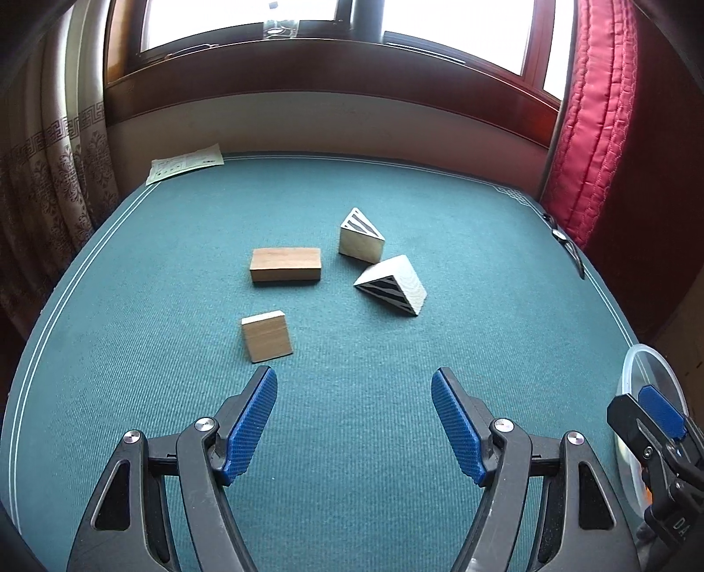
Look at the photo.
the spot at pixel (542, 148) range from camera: 0.46 metres.
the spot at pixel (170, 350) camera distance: 0.16 metres.
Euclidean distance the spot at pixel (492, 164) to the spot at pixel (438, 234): 0.36 metres.
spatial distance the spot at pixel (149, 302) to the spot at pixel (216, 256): 0.08 metres.
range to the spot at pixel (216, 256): 0.23 metres.
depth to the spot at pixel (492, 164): 0.49 metres.
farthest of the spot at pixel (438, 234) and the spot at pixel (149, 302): The spot at pixel (438, 234).
